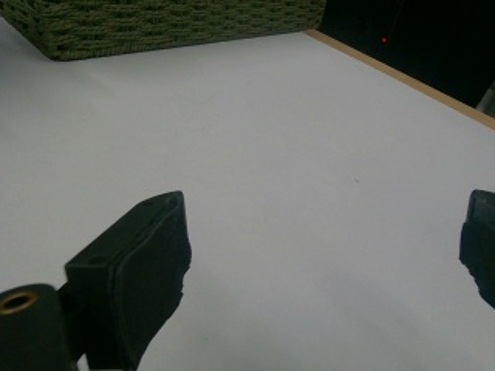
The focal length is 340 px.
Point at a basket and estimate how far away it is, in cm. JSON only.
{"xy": [155, 27], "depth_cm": 33.0}
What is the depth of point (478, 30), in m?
1.43
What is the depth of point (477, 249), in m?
0.09
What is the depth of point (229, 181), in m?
0.22
